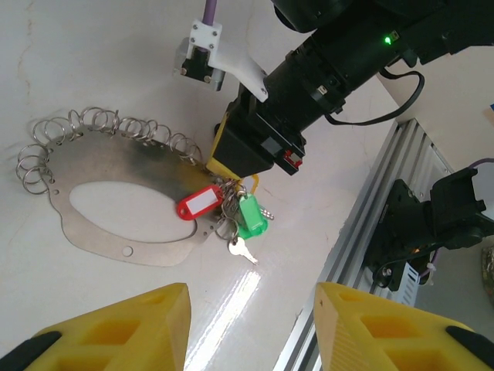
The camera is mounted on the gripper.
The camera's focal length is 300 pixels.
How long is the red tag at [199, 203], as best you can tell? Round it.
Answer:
about 0.05 m
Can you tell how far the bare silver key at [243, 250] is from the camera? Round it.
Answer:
about 0.33 m
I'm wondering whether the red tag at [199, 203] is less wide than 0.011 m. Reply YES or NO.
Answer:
NO
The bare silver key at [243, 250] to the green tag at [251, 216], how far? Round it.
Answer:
about 0.04 m
